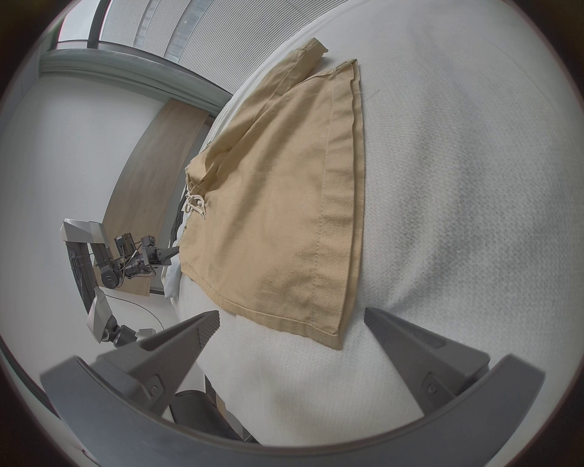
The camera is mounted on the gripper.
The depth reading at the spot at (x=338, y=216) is 0.086m.
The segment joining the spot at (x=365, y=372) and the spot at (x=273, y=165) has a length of 0.174m.
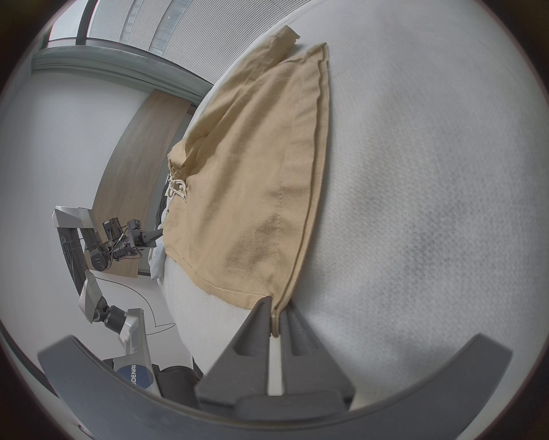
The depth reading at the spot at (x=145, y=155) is 0.803m.
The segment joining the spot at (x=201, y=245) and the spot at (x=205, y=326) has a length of 0.103m.
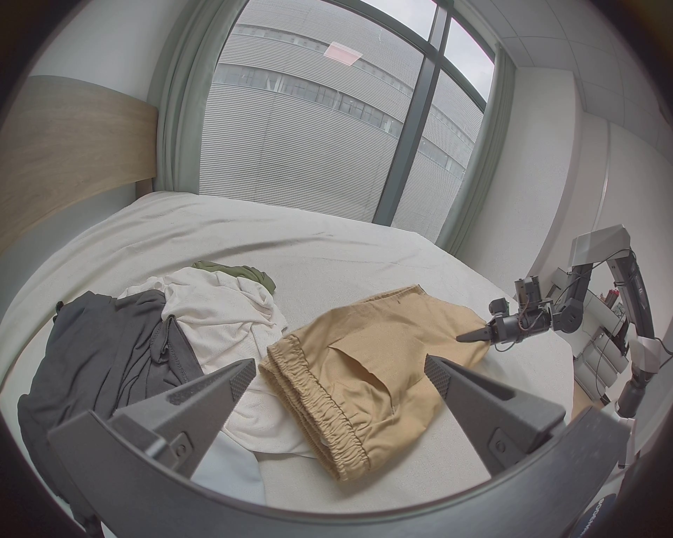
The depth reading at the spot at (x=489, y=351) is 0.335m.
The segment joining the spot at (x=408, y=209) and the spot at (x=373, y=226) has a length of 0.490m.
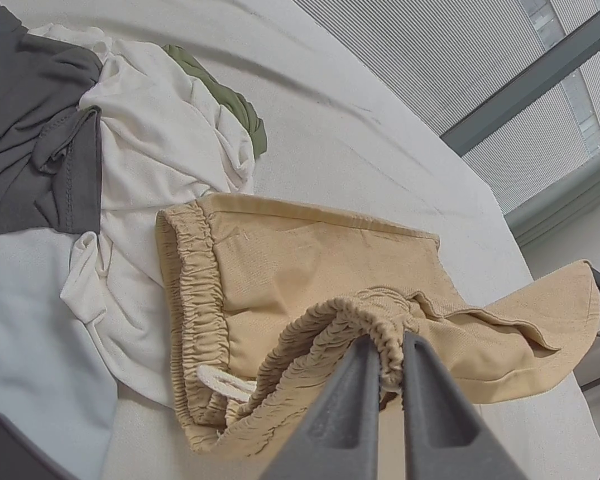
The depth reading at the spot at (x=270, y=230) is 0.267m.
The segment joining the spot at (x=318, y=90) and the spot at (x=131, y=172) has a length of 0.445m.
